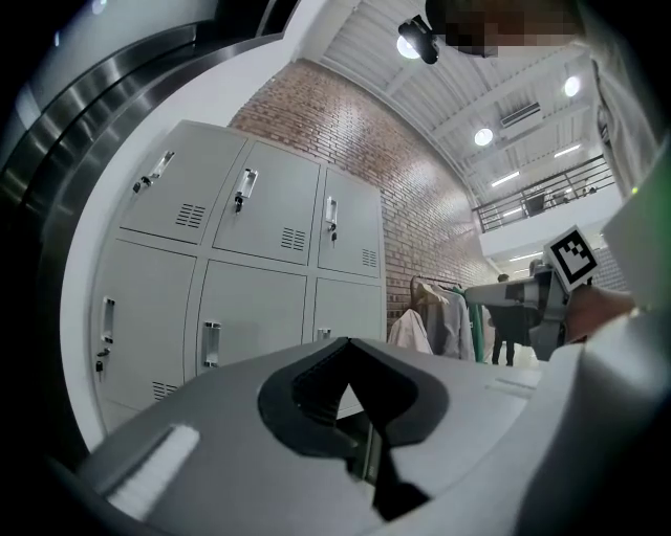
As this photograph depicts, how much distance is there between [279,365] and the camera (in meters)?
0.067

